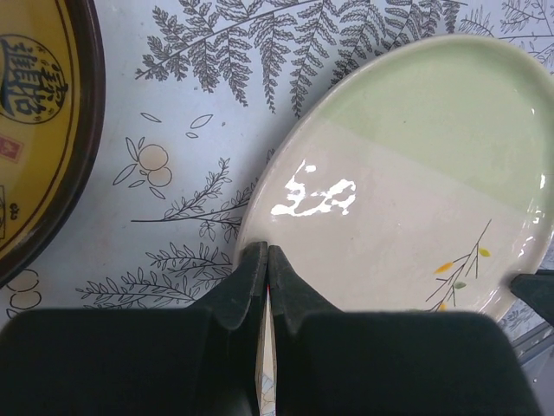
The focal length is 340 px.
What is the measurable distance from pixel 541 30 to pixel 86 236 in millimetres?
274

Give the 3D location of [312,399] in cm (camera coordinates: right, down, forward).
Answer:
(0.4, 2.0, 3.5)

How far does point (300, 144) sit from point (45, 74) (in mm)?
90

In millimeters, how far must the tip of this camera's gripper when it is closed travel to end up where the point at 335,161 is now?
50

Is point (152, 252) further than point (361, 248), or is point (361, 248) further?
point (361, 248)

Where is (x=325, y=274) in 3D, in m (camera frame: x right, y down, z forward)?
(0.029, 0.032, 0.175)

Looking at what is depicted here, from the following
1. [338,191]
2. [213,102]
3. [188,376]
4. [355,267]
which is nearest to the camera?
[188,376]

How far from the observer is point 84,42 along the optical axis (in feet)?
0.28

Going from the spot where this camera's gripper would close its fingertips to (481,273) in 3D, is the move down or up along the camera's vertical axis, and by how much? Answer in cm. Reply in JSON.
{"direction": "down", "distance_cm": 2.4}

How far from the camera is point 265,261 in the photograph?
121mm

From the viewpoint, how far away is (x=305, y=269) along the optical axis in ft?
0.55

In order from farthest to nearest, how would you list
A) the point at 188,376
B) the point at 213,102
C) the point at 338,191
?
the point at 338,191 > the point at 213,102 > the point at 188,376

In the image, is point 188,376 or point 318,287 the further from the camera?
point 318,287

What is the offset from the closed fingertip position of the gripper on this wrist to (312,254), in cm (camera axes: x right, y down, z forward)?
(2.2, 0.3, 1.6)

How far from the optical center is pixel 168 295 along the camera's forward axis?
14.6cm

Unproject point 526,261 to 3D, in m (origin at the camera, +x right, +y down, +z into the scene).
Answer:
(0.175, 0.034, 0.228)

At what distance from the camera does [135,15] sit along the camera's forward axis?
0.10 meters

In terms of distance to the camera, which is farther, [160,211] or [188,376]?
[160,211]

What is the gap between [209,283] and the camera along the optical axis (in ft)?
0.51

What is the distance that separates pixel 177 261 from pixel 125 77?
0.07 metres

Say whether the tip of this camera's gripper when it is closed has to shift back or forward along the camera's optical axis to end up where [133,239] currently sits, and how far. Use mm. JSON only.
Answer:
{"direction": "back", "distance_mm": 20}

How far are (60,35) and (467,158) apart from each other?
189 millimetres

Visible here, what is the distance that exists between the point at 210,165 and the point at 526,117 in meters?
0.18

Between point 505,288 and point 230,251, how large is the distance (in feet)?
0.68

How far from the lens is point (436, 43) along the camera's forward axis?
0.14 metres

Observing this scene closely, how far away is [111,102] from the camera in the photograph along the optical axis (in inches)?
4.26

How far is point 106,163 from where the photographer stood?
11.4cm
